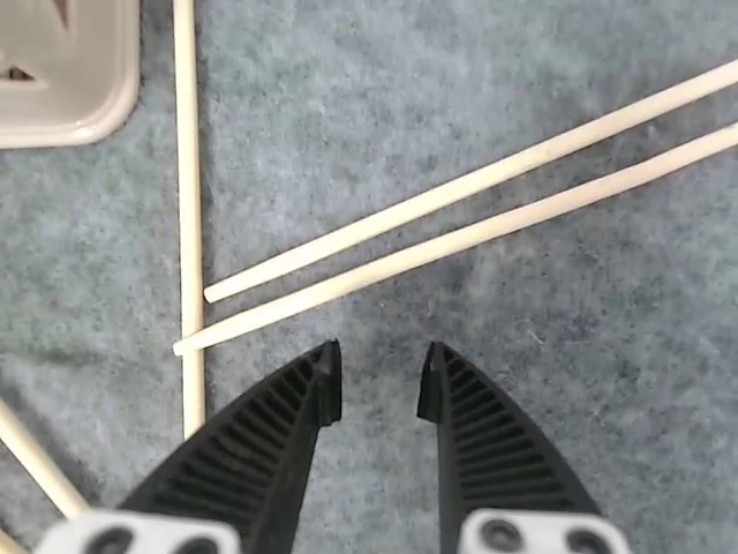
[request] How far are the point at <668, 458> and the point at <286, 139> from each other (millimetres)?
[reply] approx 138 mm
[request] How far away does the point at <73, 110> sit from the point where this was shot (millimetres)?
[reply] The point at <73, 110> sits about 140 mm away.
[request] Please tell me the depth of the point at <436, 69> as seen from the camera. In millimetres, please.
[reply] Looks like 151 mm.
